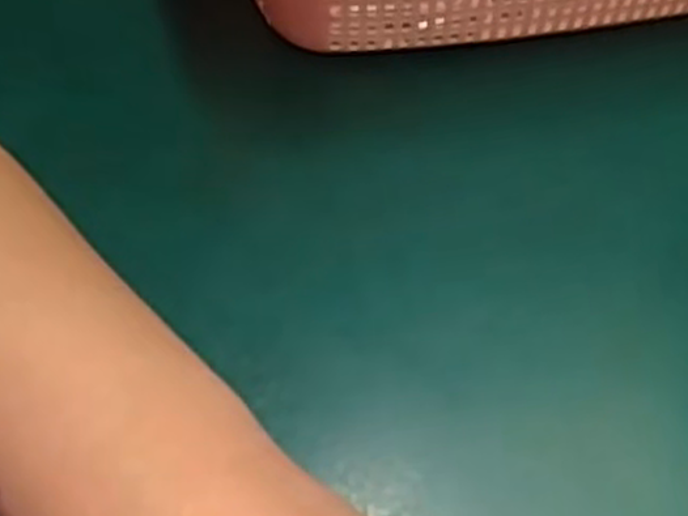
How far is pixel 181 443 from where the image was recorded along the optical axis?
212mm

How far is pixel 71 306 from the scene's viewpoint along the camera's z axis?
0.777ft

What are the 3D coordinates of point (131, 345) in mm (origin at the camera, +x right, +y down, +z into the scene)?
(-45, 18, 231)

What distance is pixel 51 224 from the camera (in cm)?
26.2

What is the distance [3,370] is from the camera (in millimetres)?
224

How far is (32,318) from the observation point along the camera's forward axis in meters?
0.233

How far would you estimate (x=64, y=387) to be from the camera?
0.219 metres

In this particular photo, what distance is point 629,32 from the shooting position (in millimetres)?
372

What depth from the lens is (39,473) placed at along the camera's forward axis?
0.209 meters

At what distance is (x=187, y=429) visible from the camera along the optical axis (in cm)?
21.6
